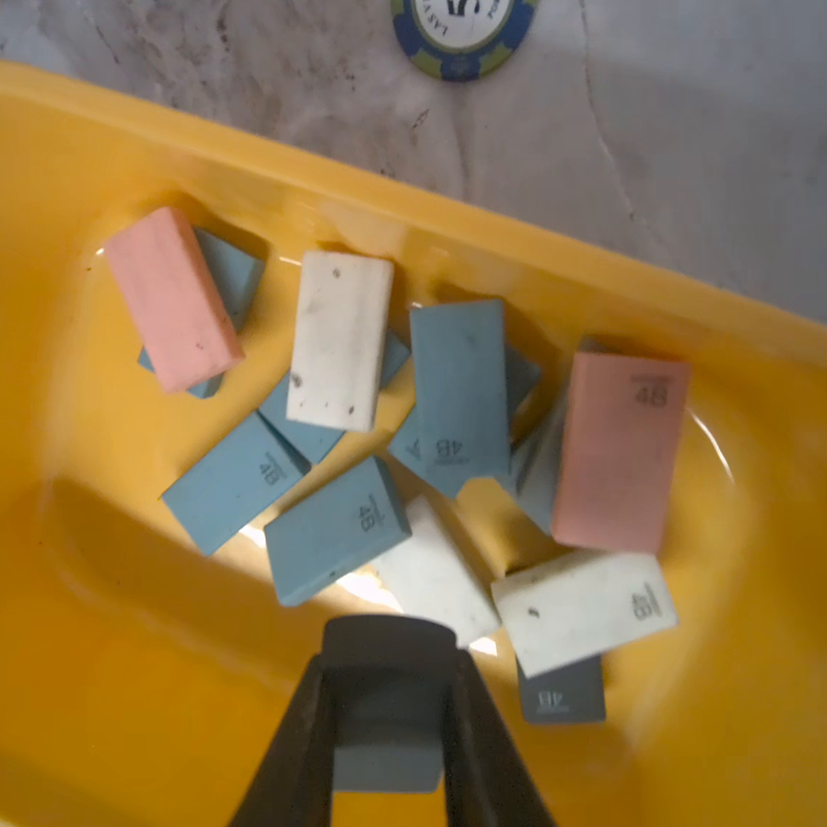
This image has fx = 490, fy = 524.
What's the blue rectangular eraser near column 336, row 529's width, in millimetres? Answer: I'd say 25 millimetres.
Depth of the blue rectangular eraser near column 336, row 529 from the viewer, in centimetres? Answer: Around 14.4 centimetres.
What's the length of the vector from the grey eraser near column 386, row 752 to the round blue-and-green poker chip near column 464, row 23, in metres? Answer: Looks like 0.164 metres.
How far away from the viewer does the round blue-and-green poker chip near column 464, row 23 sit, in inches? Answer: Approximately 5.3 inches.
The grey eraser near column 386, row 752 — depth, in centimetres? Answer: Roughly 9.0 centimetres from the viewpoint.
